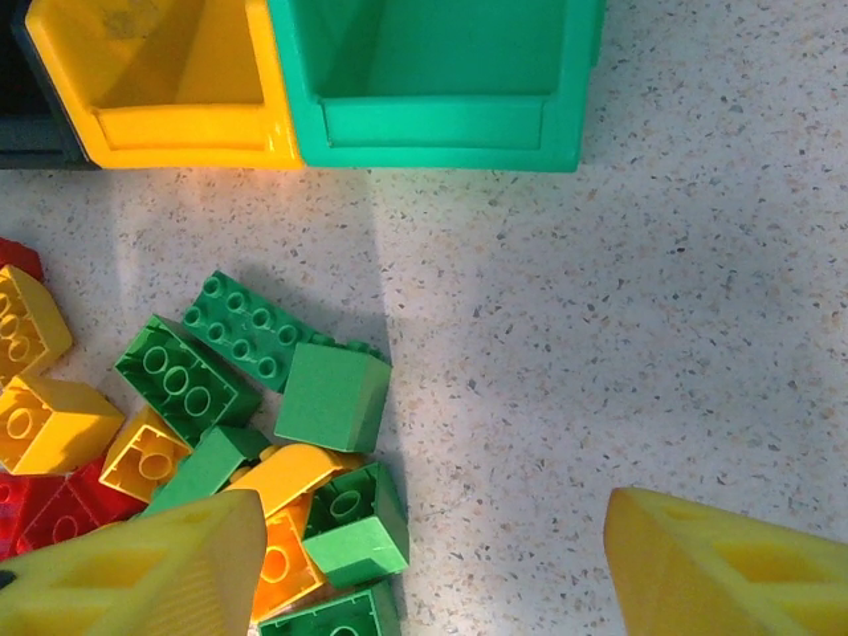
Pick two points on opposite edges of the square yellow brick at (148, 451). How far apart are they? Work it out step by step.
True size ≈ 3.4 cm
Edges: (114, 488), (170, 429)
Size in the image = √((170 − 114)² + (488 − 429)²) = 81 px
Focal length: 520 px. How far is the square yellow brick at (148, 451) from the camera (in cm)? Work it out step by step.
Depth = focal length × true size ÷ size in the image = 520 × 3.4 ÷ 81 = 21.8 cm
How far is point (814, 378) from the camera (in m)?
0.189
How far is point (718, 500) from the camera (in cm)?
18.7
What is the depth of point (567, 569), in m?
0.194
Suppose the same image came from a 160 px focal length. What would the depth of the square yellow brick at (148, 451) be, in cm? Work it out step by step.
Depth = focal length × true size ÷ size in the image = 160 × 3.4 ÷ 81 = 6.7 cm
